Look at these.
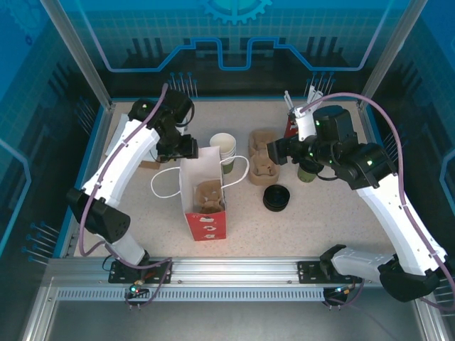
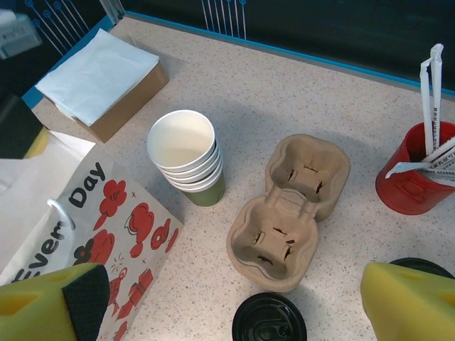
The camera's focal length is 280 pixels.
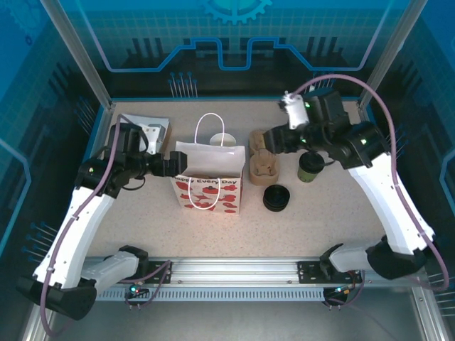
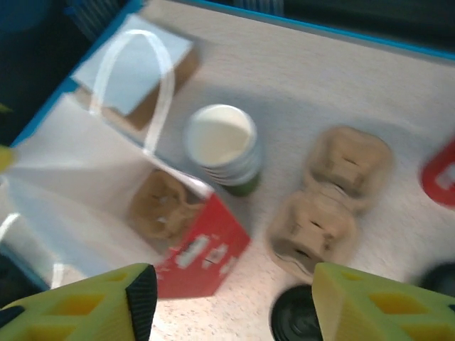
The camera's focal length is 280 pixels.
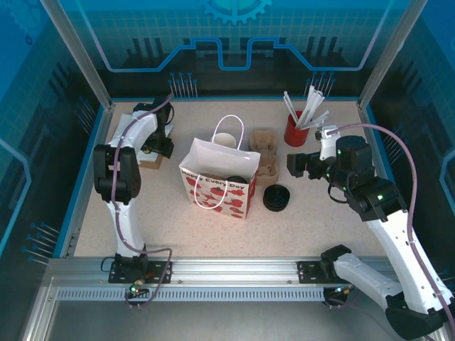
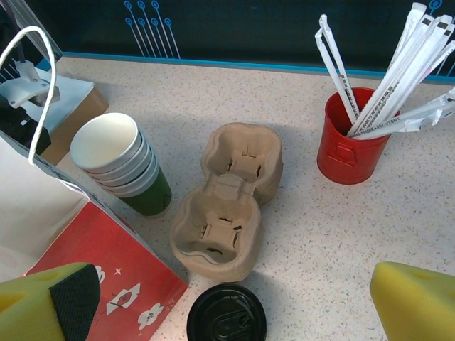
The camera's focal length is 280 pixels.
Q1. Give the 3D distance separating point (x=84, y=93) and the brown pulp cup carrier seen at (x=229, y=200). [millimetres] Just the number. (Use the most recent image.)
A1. 437

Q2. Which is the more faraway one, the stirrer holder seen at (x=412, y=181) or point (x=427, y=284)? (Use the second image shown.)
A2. stirrer holder seen at (x=412, y=181)

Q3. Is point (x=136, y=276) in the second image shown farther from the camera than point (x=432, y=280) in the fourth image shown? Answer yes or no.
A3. Yes.

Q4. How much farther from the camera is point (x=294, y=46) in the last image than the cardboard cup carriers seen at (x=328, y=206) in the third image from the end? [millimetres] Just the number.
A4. 242

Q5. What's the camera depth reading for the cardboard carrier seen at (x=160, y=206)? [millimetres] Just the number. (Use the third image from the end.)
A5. 485

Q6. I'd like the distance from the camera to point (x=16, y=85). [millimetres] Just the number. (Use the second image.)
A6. 689

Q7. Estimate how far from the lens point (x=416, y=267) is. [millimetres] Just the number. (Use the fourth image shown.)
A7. 392

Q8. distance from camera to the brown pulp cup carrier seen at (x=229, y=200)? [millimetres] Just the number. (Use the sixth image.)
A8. 352

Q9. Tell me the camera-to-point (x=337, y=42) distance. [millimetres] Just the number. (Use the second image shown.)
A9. 576

